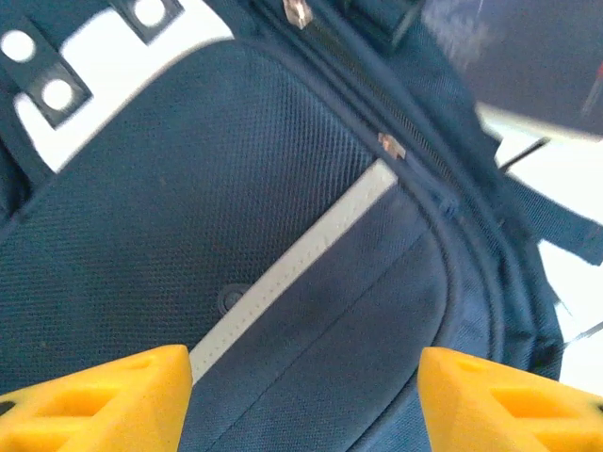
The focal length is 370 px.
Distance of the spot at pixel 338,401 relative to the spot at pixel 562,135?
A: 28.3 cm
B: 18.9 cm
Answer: B
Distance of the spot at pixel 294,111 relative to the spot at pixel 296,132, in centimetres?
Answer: 0.8 cm
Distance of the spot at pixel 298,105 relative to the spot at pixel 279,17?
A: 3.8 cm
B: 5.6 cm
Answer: B
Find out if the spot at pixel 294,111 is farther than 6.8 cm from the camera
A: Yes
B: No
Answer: A
